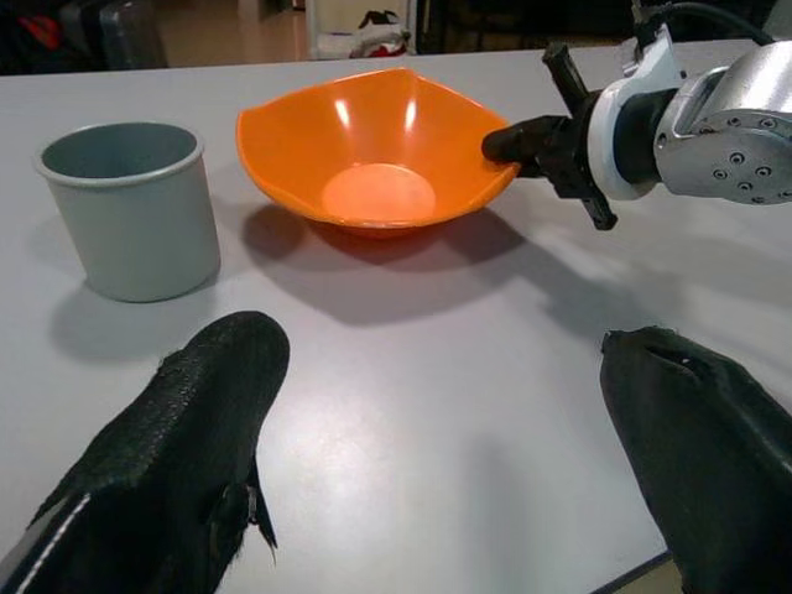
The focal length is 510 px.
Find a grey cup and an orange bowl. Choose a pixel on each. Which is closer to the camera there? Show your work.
Grey cup: at (129, 203), depth ~ 24.6 cm
Orange bowl: at (373, 150), depth ~ 41.8 cm
Depths: 24.6 < 41.8
Answer: grey cup
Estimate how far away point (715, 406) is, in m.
0.070
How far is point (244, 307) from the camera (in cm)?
29.5
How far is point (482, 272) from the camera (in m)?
0.332
